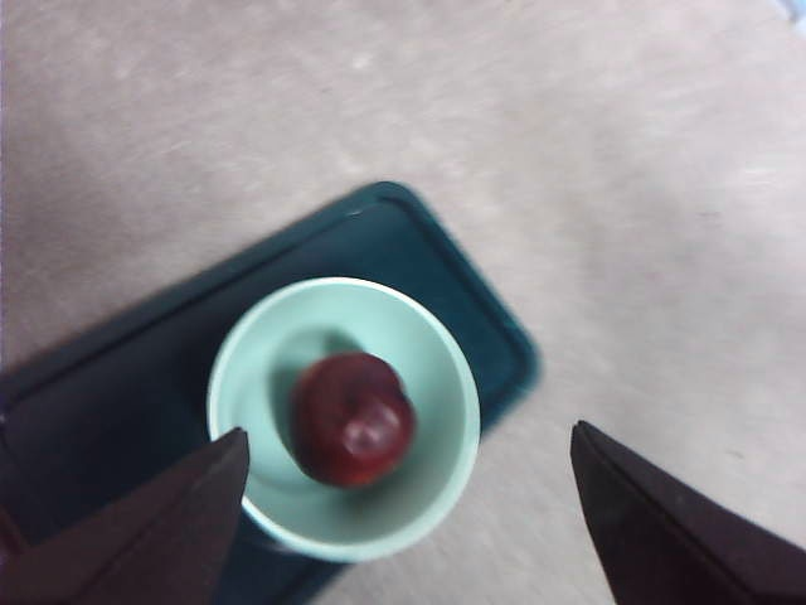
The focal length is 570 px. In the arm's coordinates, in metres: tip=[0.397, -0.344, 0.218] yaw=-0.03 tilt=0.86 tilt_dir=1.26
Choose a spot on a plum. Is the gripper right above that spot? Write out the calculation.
Plum: pixel (354, 420)
Where the gripper would land: (298, 525)
Offset right in the picture: about 0.014 m
Offset up in the picture: about 0.038 m
Picture right, in the arm's axes = (cos(yaw), sin(yaw)) = (cos(-0.03), sin(-0.03)) = (1.000, -0.030)
Picture up, in the arm's axes = (-sin(yaw), cos(yaw)) = (0.030, 1.000)
Move = offset right * picture right + offset up * picture up = 0.014 * (1.000, -0.030) + 0.038 * (0.030, 1.000) = (0.015, 0.038) m
Target = tip + move = (0.397, -0.344) + (0.015, 0.038) = (0.412, -0.306) m
Length of the move = sqrt(0.015^2 + 0.038^2) = 0.041 m
Lined up (within 0.02 m)? 0.041 >= 0.02, so no
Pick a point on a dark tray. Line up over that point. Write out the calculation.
Dark tray: pixel (76, 417)
Where the gripper would land: (298, 525)
Offset right in the picture: about -0.106 m
Offset up in the picture: about 0.043 m
Picture right, in the arm's axes = (cos(yaw), sin(yaw)) = (cos(-0.03), sin(-0.03)) = (1.000, -0.030)
Picture up, in the arm's axes = (-sin(yaw), cos(yaw)) = (0.030, 1.000)
Move = offset right * picture right + offset up * picture up = -0.106 * (1.000, -0.030) + 0.043 * (0.030, 1.000) = (-0.105, 0.046) m
Target = tip + move = (0.397, -0.344) + (-0.105, 0.046) = (0.292, -0.298) m
Length of the move = sqrt((-0.105)^2 + 0.046^2) = 0.115 m
Lined up already (within 0.02 m)? 0.115 >= 0.02, so no
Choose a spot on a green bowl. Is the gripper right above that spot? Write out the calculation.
Green bowl: pixel (435, 506)
Where the gripper would land: (298, 525)
Offset right in the picture: about 0.054 m
Offset up in the picture: about 0.005 m
Picture right, in the arm's axes = (cos(yaw), sin(yaw)) = (cos(-0.03), sin(-0.03)) = (1.000, -0.030)
Picture up, in the arm's axes = (-sin(yaw), cos(yaw)) = (0.030, 1.000)
Move = offset right * picture right + offset up * picture up = 0.054 * (1.000, -0.030) + 0.005 * (0.030, 1.000) = (0.054, 0.003) m
Target = tip + move = (0.397, -0.344) + (0.054, 0.003) = (0.451, -0.341) m
Length of the move = sqrt(0.054^2 + 0.003^2) = 0.054 m
Lined up (within 0.02 m)? 0.054 >= 0.02, so no
